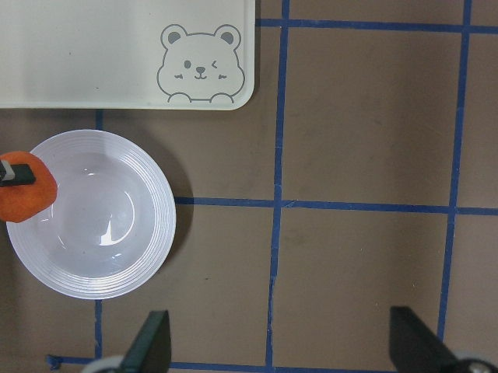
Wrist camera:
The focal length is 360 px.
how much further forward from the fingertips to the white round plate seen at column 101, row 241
About 0.333 m
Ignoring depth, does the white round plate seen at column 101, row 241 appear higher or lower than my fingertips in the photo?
Higher
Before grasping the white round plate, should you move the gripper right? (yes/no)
No
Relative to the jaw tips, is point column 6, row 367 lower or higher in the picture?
Lower
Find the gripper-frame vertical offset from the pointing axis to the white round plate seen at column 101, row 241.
Down 0.055 m
